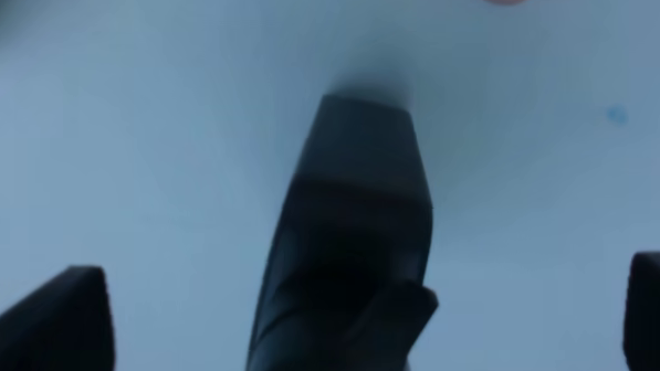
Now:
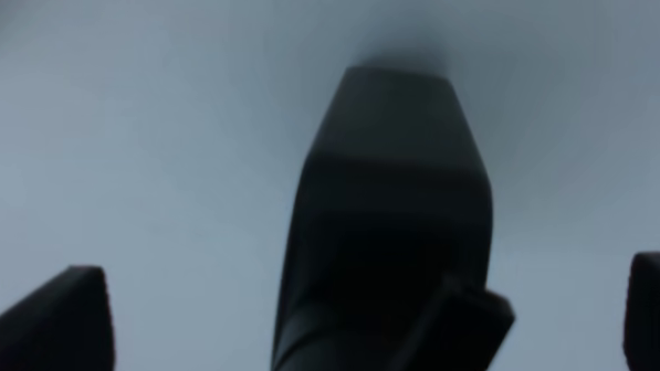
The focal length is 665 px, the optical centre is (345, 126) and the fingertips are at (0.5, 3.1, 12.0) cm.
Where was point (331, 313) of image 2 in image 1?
[303, 297]
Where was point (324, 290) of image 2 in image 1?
[299, 281]
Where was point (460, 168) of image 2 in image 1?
[411, 193]
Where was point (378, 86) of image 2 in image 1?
[351, 116]
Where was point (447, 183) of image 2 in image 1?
[399, 204]
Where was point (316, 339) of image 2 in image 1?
[291, 316]
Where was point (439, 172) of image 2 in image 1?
[393, 195]
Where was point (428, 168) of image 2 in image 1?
[385, 191]
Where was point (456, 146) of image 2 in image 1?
[408, 174]
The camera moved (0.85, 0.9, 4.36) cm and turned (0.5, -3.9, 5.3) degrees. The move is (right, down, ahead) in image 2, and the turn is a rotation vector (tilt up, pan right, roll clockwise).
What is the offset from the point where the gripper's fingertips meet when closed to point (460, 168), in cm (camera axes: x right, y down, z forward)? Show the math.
Match in image 1: (411, 193)
Lens distortion: small
Without the rotation = (411, 193) rotated by (-0.5, 3.9, -5.3) degrees = (463, 191)
Disparity in y = 191 - 168 = 23 px
Pixels from centre = 191 - 126 = 65 px
Depth = (focal length × move down - pixels from centre × move ahead) / disparity = (665 × 0.9 - 65 × 4.36) / 23 = (598.5 - 283.4) / 23 = 315.1 / 23 = 13.7 cm
Right of the camera = (x - centre x) × depth / focal length = (460 - 345) × 13.7 / 665 = 2.4 cm
Down from the camera = (y - centre y) × depth / focal length = (168 - 126) × 13.7 / 665 = 0.9 cm
Offset = (right, down, depth) - fingertips = (2.4, 0.9, 13.7) - (0.5, 3.1, 12.0) = (1.9, -2.2, 1.7) cm
Between the fingers? no
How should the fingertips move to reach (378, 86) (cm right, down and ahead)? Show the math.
Match in image 1: (351, 116)
Lens distortion: small
Without the rotation = (351, 116) rotated by (-0.5, 3.9, -5.3) degrees = (396, 119)
Disparity in y = 119 - 86 = 33 px
Pixels from centre = 119 - 126 = -7 px
Depth = (focal length × move down - pixels from centre × move ahead) / disparity = (665 × 0.9 - (-7) × 4.36) / 33 = (598.5 - (-30.52)) / 33 = 629.02 / 33 = 19.1 cm
Right of the camera = (x - centre x) × depth / focal length = (378 - 345) × 19.1 / 665 = 0.9 cm
Down from the camera = (y - centre y) × depth / focal length = (86 - 126) × 19.1 / 665 = -1.1 cm
Offset = (right, down, depth) - fingertips = (0.9, -1.1, 19.1) - (0.5, 3.1, 12.0) = (0.4, -4.2, 7.1) cm
Between the fingers? no
